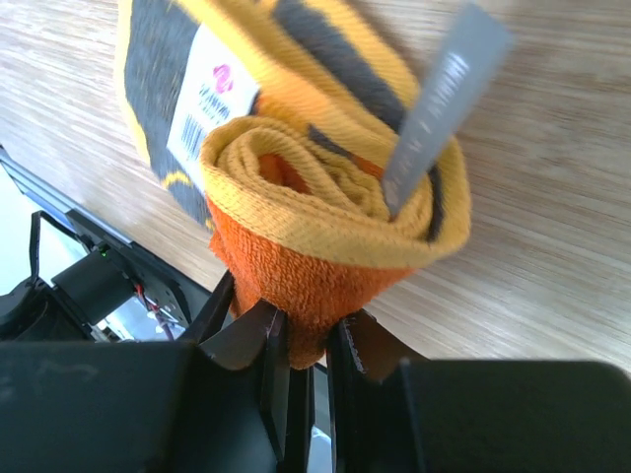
Q1. Say the depth of the white barcode label located at (x=212, y=99). (Unit: inches)
A1. 5.4 inches.

Q2. The grey tag located at (x=439, y=94) vs the spot at (x=175, y=50): is the first one farther from the camera? True or false?
A2. False.

Q3. I'm checking: the spot at (x=357, y=272) further than 2 inches from the camera? True or false?
A3. True.

